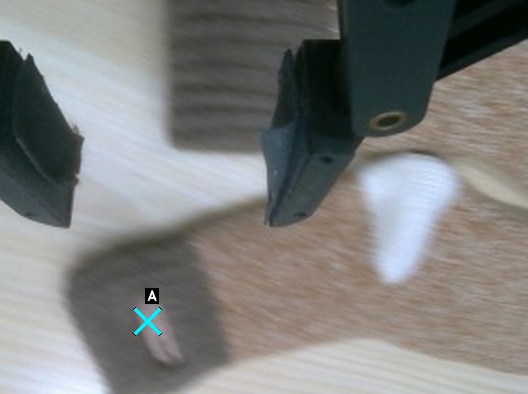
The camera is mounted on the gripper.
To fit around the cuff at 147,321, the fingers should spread 6.8 cm.
